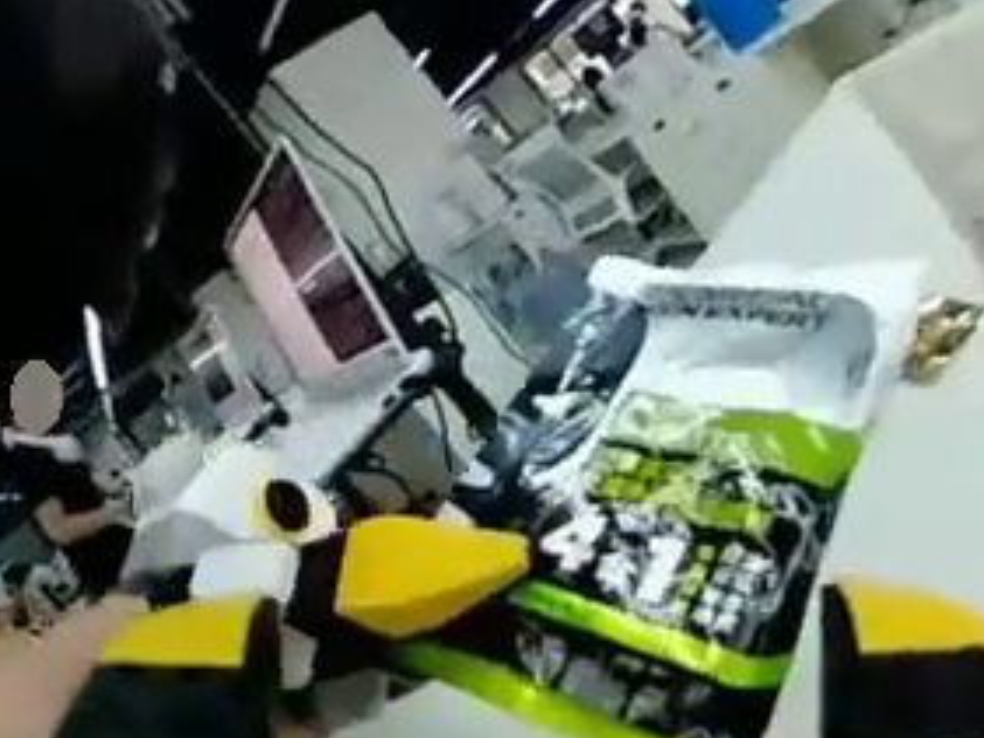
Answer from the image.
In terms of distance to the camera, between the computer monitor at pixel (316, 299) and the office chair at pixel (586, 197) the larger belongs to the office chair.
